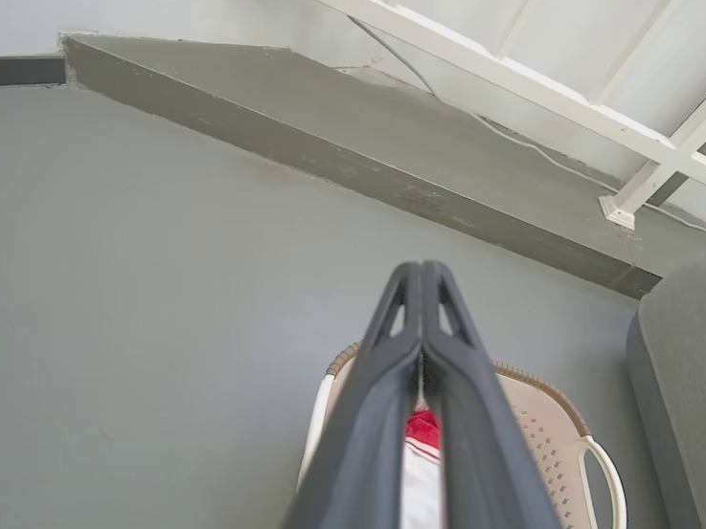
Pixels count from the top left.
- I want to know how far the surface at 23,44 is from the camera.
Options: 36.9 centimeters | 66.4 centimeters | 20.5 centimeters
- 66.4 centimeters
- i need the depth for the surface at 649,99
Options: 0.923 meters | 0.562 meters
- 0.923 meters
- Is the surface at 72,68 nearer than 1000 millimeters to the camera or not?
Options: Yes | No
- Yes
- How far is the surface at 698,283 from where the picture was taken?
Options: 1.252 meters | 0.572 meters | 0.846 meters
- 0.572 meters
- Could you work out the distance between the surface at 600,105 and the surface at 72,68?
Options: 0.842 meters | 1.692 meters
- 0.842 meters
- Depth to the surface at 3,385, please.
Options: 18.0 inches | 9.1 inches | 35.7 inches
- 18.0 inches
